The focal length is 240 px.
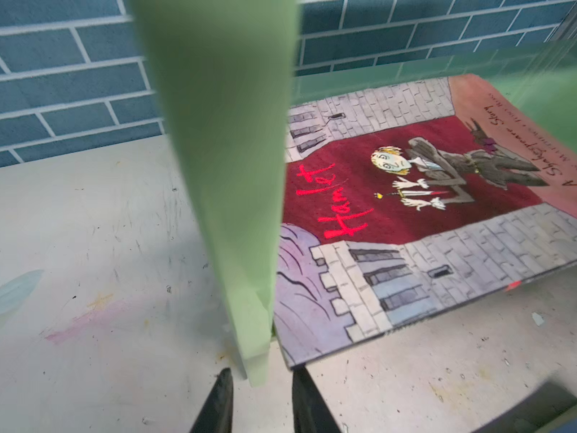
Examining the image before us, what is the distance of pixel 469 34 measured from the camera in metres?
0.551

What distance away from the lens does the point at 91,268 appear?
0.234 meters

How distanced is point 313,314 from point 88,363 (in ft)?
0.710

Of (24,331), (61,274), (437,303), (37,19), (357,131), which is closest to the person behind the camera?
(437,303)

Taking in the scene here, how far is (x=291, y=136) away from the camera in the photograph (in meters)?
0.150

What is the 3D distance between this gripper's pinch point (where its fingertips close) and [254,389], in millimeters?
120

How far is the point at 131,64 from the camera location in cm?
33.1

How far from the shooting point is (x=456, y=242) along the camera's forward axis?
0.397ft

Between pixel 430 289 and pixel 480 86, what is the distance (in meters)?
0.161

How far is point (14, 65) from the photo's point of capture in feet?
0.910

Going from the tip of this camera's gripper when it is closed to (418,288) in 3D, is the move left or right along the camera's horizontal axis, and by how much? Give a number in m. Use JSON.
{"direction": "right", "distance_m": 0.064}

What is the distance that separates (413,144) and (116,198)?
327mm

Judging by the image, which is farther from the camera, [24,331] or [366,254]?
[24,331]

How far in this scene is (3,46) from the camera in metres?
0.264

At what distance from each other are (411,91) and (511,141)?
0.214 ft

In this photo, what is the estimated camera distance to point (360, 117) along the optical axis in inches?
6.46

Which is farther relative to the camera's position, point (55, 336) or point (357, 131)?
point (55, 336)

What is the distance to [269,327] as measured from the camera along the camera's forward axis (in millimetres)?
83

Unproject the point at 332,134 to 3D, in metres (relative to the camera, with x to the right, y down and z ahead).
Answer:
(0.025, -0.046, 0.155)

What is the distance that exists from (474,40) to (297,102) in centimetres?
57.0

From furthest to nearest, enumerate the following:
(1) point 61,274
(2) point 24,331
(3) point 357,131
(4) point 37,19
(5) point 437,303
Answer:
(4) point 37,19, (1) point 61,274, (2) point 24,331, (3) point 357,131, (5) point 437,303

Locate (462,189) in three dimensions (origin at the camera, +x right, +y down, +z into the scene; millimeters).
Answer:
(91, -12, 142)

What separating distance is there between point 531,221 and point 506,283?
0.044m

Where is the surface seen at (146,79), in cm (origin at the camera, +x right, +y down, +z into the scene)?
(-21.0, -18.7, 35.2)

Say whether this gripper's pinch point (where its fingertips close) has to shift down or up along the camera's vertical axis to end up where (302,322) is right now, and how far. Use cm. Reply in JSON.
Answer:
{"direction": "up", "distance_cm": 2.1}

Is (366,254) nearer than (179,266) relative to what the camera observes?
Yes

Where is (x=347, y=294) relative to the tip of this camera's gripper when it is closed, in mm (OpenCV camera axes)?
(35, -29, 9)
